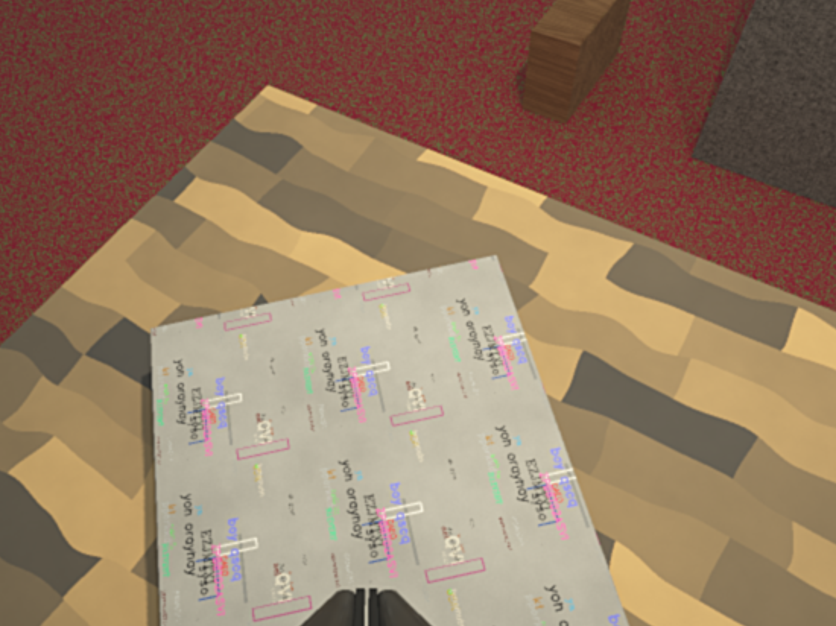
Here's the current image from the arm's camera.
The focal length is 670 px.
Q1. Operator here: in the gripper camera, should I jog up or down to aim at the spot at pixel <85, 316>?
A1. Up.

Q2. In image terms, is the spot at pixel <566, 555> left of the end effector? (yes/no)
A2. No.

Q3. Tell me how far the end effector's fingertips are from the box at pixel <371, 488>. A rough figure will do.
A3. 22 centimeters.

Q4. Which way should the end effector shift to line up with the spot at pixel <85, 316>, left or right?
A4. Left.

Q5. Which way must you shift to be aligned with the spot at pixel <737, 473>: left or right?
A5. Right.

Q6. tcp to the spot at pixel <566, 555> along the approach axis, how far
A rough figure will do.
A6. 19 centimeters.

